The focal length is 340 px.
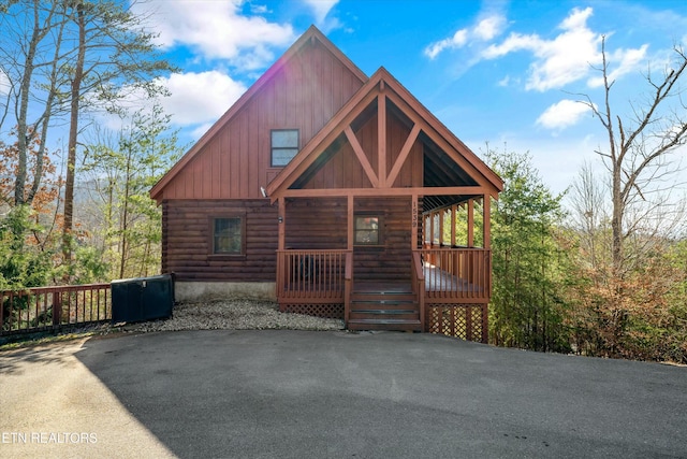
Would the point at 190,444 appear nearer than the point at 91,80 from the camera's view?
Yes

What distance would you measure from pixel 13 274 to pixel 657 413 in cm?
1341

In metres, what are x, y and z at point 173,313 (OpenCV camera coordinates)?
(-4.99, 2.46, 10.05)

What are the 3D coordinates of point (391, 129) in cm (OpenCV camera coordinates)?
(161, -336, 1151)

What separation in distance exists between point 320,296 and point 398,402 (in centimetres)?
525

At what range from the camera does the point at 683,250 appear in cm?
1448

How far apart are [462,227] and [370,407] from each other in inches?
797

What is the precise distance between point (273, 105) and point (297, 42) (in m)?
2.45

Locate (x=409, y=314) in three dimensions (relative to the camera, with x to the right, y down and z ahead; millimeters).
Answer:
(1651, 2121, 8562)

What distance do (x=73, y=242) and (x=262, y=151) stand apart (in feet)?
25.4

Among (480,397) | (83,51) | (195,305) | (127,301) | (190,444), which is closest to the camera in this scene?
(190,444)

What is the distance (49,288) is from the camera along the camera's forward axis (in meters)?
8.37

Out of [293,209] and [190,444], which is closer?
[190,444]

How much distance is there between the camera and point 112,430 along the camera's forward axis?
385 centimetres

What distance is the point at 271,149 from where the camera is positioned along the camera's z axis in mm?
12328

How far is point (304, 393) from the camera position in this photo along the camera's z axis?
4.73 metres

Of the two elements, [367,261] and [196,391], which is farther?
[367,261]

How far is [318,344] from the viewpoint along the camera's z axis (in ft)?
23.7

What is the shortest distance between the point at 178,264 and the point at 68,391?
7.52 metres

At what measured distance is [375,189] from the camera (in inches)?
358

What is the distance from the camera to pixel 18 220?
952cm

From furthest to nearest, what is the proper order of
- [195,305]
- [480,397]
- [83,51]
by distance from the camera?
1. [83,51]
2. [195,305]
3. [480,397]

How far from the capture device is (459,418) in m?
4.04
